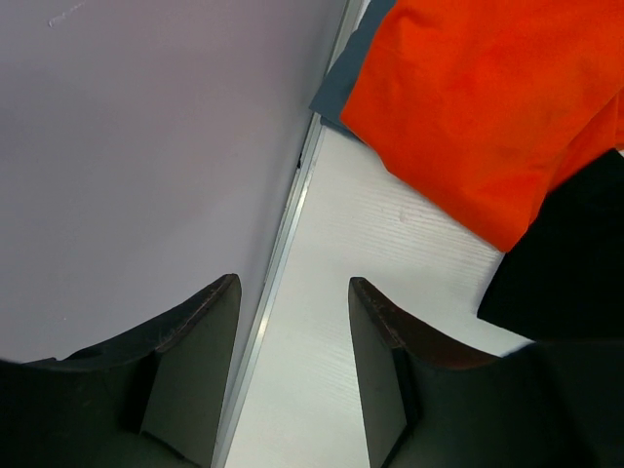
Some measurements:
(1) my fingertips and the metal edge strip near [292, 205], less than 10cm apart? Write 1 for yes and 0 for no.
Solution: 0
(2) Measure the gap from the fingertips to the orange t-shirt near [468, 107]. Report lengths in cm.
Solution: 19.5cm
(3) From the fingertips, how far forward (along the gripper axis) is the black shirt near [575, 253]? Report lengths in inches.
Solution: 4.2in
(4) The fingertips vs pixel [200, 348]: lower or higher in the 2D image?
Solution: higher
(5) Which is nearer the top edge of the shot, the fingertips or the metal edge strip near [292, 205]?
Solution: the metal edge strip near [292, 205]
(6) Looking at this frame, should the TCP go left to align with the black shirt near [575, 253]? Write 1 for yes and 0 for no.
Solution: 0
